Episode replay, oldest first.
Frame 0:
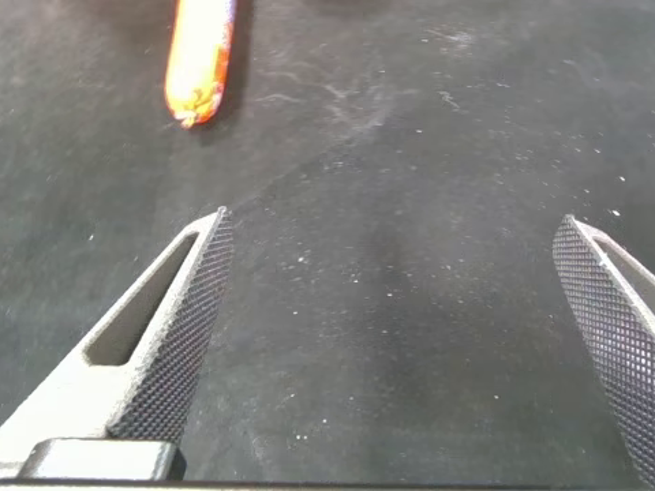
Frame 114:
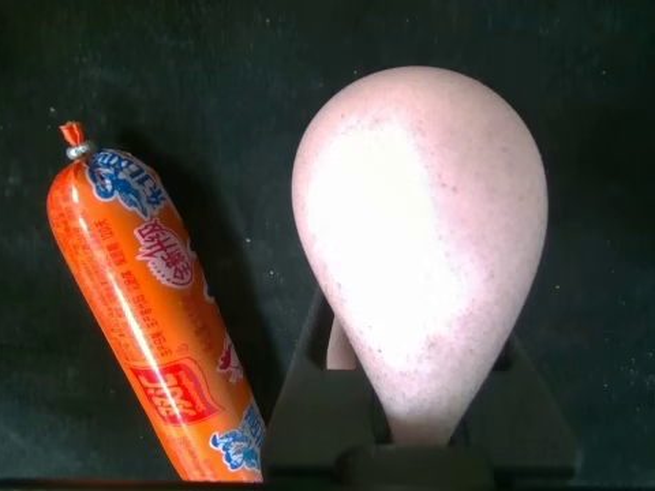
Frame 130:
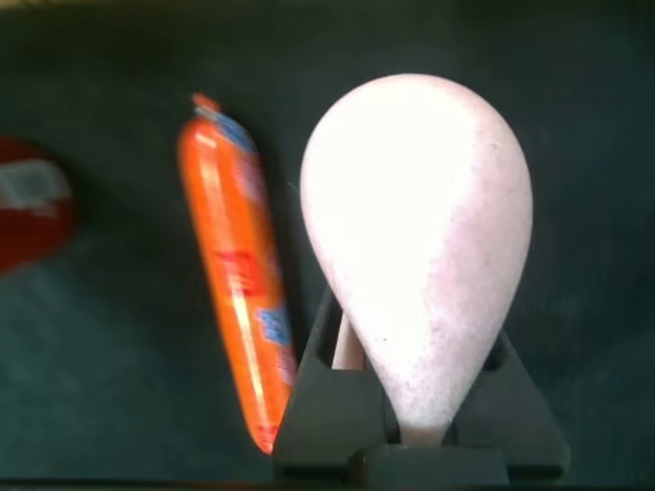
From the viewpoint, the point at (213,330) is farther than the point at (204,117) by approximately 4.8 cm.
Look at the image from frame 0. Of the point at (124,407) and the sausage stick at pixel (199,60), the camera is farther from the sausage stick at pixel (199,60).
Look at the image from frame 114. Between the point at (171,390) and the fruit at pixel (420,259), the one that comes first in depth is the fruit at pixel (420,259).
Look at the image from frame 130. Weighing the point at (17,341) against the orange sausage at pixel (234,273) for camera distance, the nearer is the orange sausage at pixel (234,273).
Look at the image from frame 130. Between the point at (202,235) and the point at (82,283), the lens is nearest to the point at (202,235).
